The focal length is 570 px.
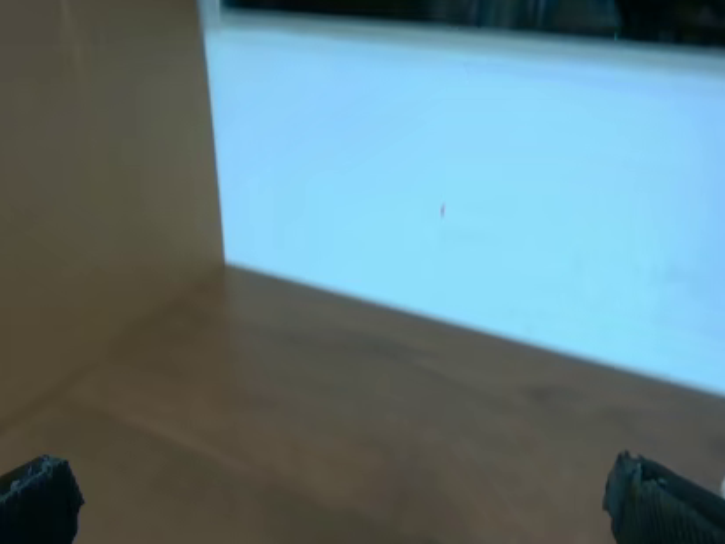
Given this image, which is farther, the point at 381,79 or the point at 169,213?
the point at 169,213

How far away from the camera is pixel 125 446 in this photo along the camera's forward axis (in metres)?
0.594

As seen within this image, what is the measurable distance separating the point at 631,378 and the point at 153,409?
1.922ft

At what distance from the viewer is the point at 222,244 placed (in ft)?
3.019

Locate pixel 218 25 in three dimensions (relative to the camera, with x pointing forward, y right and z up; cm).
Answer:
(75.7, -19.3, 32.8)

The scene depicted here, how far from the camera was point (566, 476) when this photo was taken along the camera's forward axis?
0.589 m

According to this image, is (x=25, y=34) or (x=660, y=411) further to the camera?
(x=660, y=411)

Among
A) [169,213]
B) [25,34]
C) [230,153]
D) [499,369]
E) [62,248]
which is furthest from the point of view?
[230,153]

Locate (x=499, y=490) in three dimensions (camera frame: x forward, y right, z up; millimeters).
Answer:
(569, 136, -218)

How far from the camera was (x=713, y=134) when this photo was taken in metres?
0.600

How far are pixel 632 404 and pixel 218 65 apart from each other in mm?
690

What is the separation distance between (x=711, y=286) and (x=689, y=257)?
0.045 metres

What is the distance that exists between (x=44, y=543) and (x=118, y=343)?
2.359ft

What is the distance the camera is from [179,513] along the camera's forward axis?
0.527m

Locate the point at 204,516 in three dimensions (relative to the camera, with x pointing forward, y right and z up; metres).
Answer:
(0.525, -0.150, -0.231)

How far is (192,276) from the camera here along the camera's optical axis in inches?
33.97

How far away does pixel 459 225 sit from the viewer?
0.752 metres

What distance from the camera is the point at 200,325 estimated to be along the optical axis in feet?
2.579

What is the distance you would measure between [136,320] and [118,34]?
14.23 inches

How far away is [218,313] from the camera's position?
0.818 metres

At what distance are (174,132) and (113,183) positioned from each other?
12.3 cm

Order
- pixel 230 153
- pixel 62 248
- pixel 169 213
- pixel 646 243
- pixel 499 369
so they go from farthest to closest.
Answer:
pixel 230 153 → pixel 169 213 → pixel 499 369 → pixel 646 243 → pixel 62 248

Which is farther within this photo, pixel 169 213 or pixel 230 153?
pixel 230 153
